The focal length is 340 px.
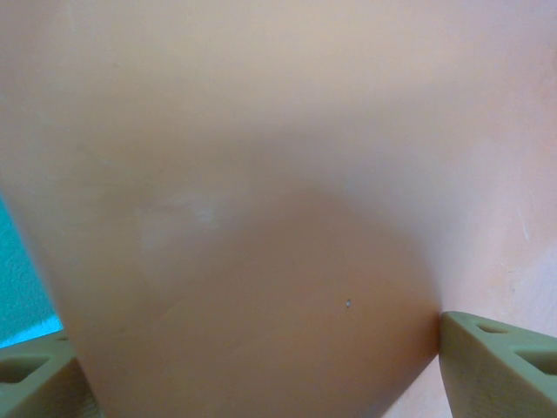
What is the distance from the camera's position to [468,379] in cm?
7.9

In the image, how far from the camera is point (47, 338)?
80 millimetres

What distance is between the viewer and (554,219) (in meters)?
0.117

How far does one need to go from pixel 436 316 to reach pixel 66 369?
95 millimetres

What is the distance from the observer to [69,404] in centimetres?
7.1

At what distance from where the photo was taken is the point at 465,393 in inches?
3.18

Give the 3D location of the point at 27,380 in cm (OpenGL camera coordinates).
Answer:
(-4.6, -3.2, -6.3)

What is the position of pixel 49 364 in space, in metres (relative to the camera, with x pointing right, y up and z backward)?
(-0.046, -0.032, -0.068)

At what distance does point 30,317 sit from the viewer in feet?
0.328

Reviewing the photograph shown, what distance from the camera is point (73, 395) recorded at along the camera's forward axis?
72 millimetres

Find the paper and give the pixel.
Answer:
(261, 174)

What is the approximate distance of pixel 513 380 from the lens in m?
0.064
